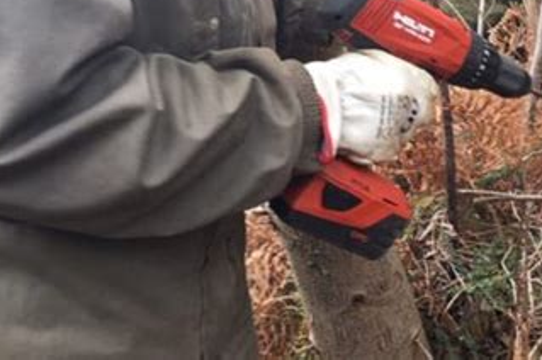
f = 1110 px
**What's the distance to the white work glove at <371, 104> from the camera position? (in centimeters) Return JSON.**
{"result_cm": 98.2}

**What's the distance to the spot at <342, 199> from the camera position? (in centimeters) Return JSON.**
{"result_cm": 99.9}

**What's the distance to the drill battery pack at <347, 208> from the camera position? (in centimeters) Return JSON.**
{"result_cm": 100.6}

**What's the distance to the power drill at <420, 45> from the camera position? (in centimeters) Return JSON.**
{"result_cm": 107.5}

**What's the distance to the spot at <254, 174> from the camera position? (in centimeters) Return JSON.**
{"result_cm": 90.8}

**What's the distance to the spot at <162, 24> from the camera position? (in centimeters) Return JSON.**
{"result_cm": 92.8}

